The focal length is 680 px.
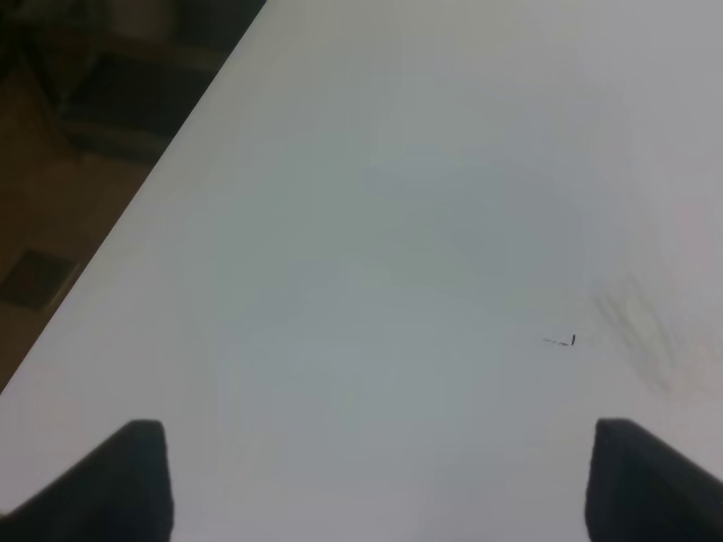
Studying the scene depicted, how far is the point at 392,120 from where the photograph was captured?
20.90 inches

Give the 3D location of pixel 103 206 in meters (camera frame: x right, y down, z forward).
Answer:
(-0.564, -0.148, 1.477)

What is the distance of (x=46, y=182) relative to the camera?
151.8 cm

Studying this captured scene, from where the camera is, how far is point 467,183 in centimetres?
49.1

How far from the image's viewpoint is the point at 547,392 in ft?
1.325

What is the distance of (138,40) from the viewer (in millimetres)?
1755

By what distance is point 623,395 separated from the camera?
0.399 meters

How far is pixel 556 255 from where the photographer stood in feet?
1.486

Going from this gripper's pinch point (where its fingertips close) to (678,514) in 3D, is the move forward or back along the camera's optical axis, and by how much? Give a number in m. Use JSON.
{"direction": "back", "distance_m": 0.031}

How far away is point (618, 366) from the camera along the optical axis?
0.409 m

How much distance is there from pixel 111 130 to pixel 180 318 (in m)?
1.294

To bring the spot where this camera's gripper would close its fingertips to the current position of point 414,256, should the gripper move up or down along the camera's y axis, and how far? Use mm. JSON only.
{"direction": "up", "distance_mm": 43}

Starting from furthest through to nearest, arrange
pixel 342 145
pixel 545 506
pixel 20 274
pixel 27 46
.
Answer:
pixel 27 46, pixel 20 274, pixel 342 145, pixel 545 506

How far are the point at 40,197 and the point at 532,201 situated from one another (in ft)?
4.314

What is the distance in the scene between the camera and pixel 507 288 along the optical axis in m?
0.443

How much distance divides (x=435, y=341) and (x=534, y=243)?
100 millimetres

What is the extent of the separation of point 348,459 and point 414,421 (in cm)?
4.3

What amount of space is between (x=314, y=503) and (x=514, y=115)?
0.319 m

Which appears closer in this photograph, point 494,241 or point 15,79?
point 494,241

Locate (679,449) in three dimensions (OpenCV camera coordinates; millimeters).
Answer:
(172, 96, 382)

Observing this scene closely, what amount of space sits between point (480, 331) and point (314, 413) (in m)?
0.114

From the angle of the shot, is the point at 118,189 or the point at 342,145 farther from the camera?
the point at 118,189

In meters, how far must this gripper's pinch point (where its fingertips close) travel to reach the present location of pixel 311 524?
0.270

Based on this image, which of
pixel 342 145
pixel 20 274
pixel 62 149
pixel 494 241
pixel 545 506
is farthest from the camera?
pixel 62 149

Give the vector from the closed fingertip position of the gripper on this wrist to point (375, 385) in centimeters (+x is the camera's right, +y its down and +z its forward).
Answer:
(0.2, 3.6, 28.9)

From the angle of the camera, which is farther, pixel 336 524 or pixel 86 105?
pixel 86 105

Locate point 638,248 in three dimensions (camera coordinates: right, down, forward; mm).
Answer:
(178, -17, 451)
